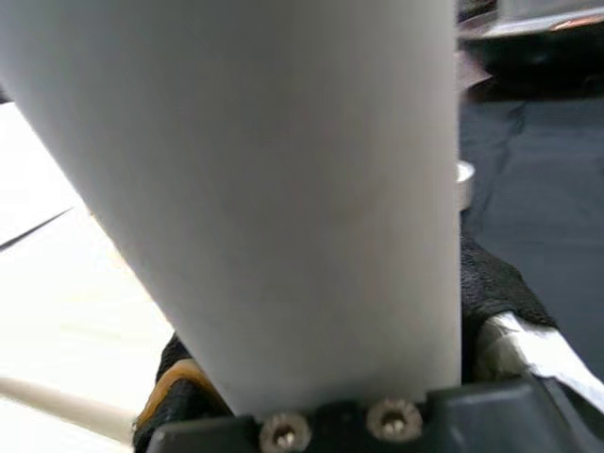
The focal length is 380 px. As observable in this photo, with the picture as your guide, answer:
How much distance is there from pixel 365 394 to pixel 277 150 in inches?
1.90

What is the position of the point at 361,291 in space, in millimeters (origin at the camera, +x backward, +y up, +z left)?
(-54, -10, -9)

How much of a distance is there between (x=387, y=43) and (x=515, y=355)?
54 mm

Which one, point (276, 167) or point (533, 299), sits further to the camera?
point (533, 299)

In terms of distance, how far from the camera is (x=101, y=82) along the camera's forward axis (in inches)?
1.50

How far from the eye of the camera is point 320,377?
6.3 cm

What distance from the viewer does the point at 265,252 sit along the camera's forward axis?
0.048 m

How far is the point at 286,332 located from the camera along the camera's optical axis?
2.22 inches

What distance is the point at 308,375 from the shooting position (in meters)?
0.063

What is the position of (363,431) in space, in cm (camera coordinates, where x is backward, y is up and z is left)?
(-5.7, -3.2, -0.9)

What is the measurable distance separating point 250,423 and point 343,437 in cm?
1.5

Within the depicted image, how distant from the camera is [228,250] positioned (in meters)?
0.048

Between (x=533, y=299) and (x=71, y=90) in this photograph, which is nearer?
(x=71, y=90)

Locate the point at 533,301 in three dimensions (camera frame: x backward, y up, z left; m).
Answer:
(-0.063, -0.013, -0.038)

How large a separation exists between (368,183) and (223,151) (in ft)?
0.059

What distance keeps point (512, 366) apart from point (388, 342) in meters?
0.022

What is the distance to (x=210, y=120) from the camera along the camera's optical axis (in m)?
0.039

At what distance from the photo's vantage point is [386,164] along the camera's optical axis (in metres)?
0.047

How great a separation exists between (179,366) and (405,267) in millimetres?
44

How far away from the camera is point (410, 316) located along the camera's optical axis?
6.1 cm
